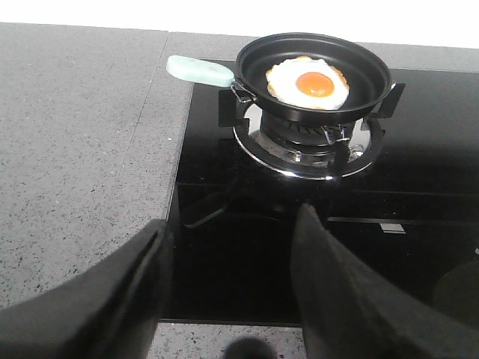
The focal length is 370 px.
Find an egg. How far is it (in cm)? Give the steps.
Pixel: (303, 81)
Edge pixels: (265, 74), (348, 90)
Span in the image = √((348 − 265)² + (90 − 74)²) = 85 px
True span ≈ 9.1 cm
Depth = focal length × true span / span in the image = 370 × 9.1 / 85 = 39.6 cm
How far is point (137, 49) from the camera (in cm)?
60.5
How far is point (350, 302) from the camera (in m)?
0.082
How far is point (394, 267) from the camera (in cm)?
32.2
